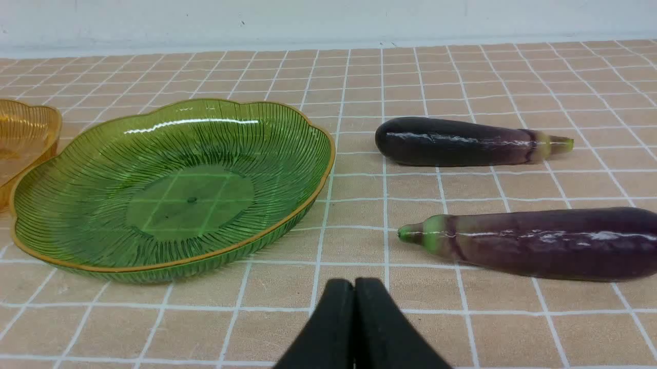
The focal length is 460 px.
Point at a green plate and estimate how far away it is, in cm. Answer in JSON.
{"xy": [288, 226], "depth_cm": 32.7}
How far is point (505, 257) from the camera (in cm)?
30.5
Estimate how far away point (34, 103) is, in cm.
60.2
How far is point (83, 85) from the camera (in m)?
0.65
